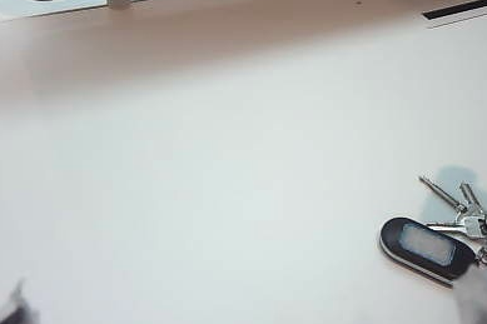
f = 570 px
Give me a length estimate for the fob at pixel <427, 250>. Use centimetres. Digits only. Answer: 6.1
